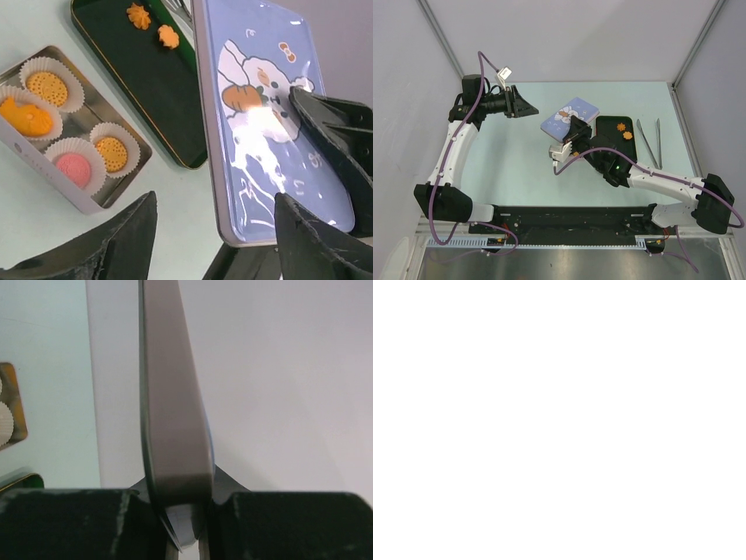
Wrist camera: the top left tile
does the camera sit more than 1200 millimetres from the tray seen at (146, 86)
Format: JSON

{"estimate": false}

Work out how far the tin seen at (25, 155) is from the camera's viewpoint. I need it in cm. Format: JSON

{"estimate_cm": 40.2}

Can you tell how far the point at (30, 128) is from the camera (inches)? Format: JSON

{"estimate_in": 16.2}

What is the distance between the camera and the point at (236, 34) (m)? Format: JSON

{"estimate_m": 0.246}

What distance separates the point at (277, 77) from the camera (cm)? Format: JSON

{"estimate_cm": 25.4}

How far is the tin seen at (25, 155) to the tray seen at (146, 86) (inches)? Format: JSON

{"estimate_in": 8.8}

